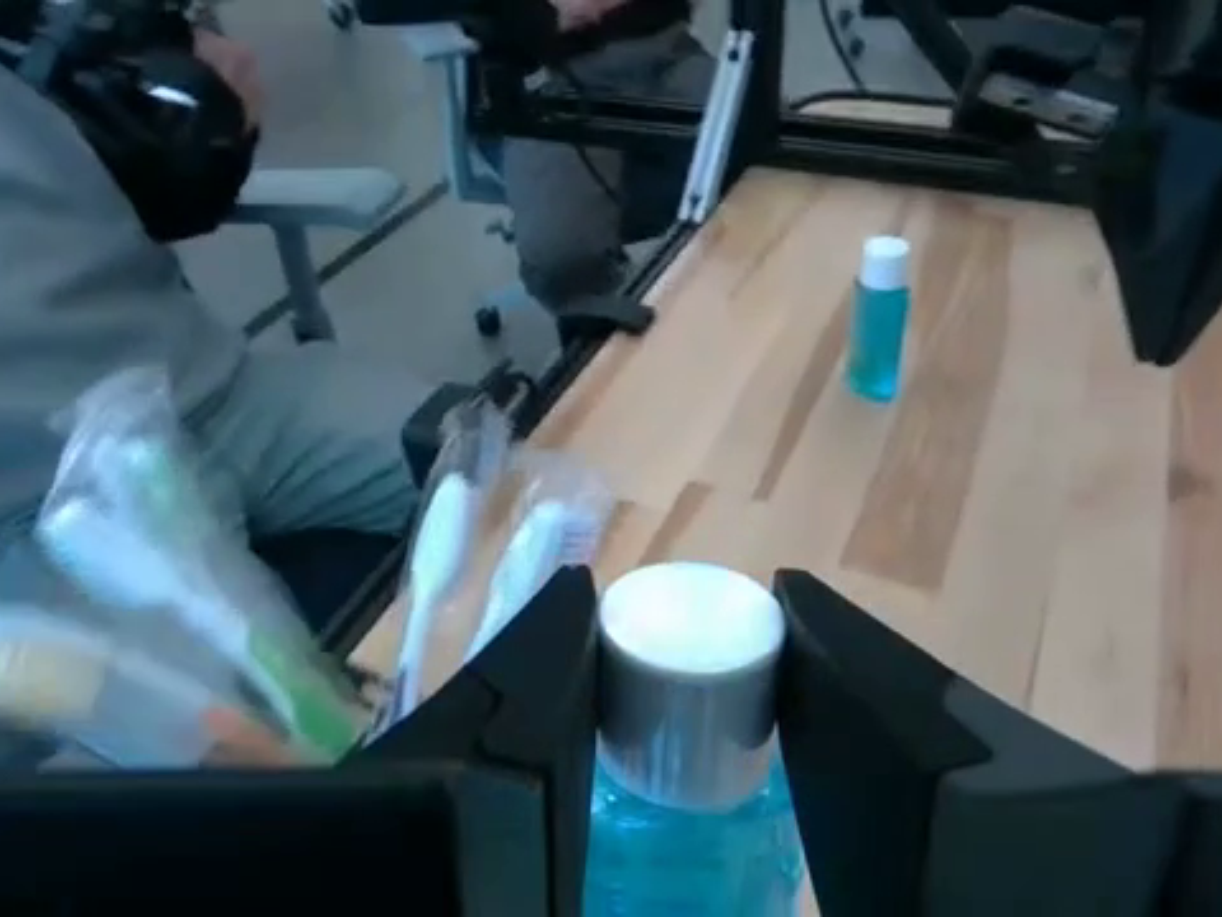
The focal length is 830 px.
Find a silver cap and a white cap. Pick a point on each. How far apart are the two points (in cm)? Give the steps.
Silver cap: at (693, 625), depth: about 9.2 cm
White cap: at (887, 253), depth: about 42.2 cm
Gap across the image: about 18.3 cm
Depth gap = 42.2 - 9.2 = 33.0 cm
Total distance = sqrt(gap across the image^2 + depth gap^2) = sqrt(18.3^2 + 33.0^2) = 37.7 cm
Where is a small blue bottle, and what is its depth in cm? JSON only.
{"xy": [879, 309], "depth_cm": 43.8}
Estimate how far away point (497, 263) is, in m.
2.348
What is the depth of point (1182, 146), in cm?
26.7
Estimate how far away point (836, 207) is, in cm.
65.0
